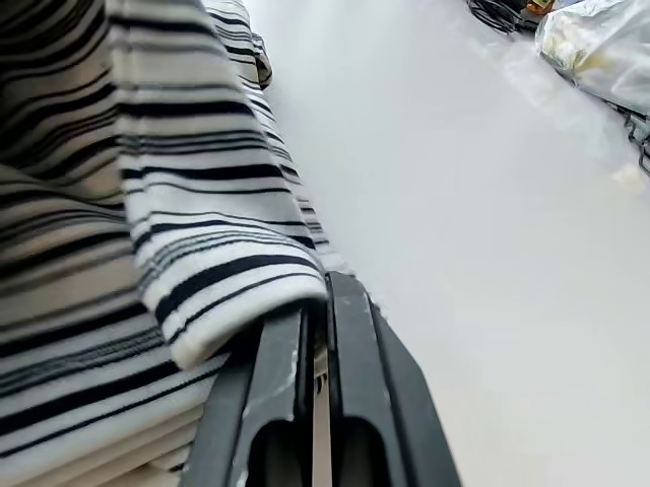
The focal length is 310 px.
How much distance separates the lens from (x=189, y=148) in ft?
0.304

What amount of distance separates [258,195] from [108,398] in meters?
0.066

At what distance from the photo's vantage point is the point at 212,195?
0.091m

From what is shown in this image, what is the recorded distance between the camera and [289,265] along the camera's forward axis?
7.4 cm

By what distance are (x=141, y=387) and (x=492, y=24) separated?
707mm

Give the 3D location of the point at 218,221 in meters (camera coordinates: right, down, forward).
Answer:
(-0.029, -0.011, 0.084)

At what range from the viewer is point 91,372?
0.075 m

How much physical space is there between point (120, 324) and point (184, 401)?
26 mm

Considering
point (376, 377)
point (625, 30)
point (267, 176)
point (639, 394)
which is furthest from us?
point (625, 30)

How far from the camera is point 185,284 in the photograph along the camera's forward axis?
7.0cm

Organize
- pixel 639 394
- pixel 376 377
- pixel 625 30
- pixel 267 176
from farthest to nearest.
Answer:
pixel 625 30 → pixel 639 394 → pixel 267 176 → pixel 376 377

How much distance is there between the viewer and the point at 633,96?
0.516m

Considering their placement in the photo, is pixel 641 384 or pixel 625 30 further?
pixel 625 30

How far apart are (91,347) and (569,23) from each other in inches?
31.24

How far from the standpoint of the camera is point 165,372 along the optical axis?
7.7cm

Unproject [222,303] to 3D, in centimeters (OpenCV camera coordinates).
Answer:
(-2.2, 0.9, 6.7)

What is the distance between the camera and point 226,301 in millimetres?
67

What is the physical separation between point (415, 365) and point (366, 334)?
0.037 feet

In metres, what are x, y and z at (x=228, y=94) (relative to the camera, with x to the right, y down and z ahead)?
(-0.030, -0.053, 0.098)

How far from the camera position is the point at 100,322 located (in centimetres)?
7.9

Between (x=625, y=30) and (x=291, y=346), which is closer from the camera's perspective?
(x=291, y=346)

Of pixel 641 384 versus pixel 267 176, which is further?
pixel 641 384

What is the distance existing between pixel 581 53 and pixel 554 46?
0.153 ft
